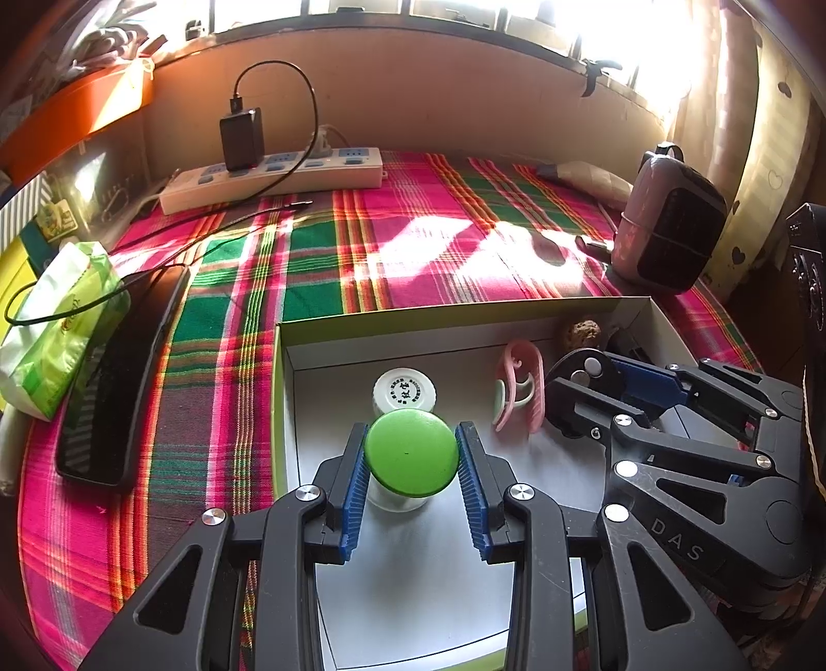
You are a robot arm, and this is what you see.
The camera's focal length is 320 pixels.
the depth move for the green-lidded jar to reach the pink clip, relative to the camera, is farther
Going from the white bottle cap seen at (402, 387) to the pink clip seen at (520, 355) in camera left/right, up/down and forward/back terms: 0.060 meters to the right, 0.013 meters up and 0.023 meters forward.
